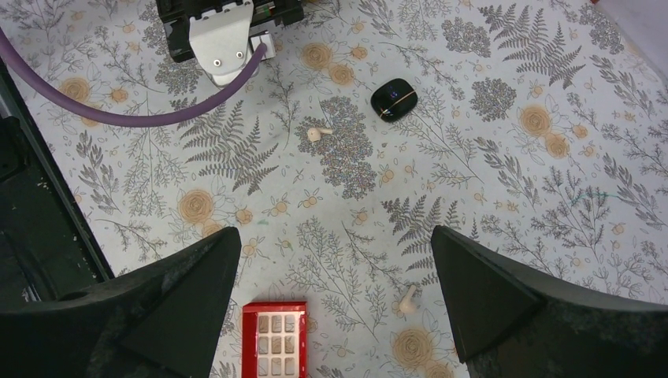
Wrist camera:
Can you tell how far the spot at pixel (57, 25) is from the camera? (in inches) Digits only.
17.1
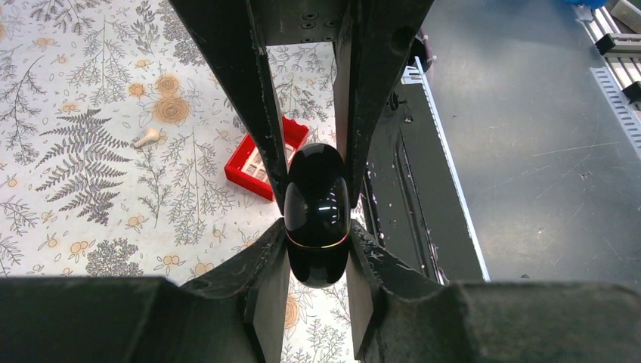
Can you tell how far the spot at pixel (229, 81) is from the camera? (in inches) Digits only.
3.9
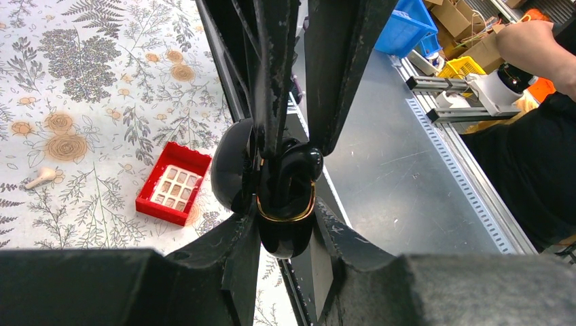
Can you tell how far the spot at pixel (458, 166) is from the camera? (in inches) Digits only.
27.4
